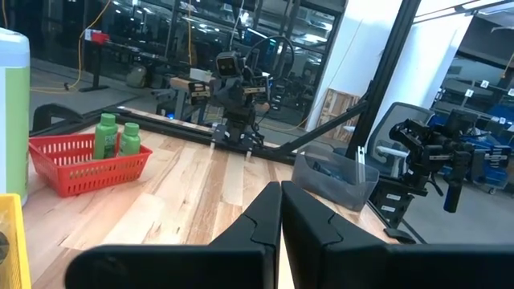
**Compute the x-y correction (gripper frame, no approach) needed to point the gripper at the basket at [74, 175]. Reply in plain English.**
The sideways and vertical offset from the gripper's axis to the basket at [74, 175] is 27.8 centimetres to the left and 11.0 centimetres down.

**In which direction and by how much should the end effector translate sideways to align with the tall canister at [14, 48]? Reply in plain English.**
The TCP must translate sideways to align with the tall canister at [14, 48], by 26.4 centimetres to the left.

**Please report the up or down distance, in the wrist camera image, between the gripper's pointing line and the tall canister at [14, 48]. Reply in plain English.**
In the eye-in-hand camera, the up/down gap between the gripper's aim and the tall canister at [14, 48] is 6.0 centimetres up.

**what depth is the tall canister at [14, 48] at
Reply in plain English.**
Seen from the camera, the tall canister at [14, 48] lies at a depth of 26.7 centimetres.

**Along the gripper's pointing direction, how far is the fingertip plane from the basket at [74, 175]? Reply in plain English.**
In the pointing direction, the distance still to close between the jaws and the basket at [74, 175] is 23.8 centimetres.

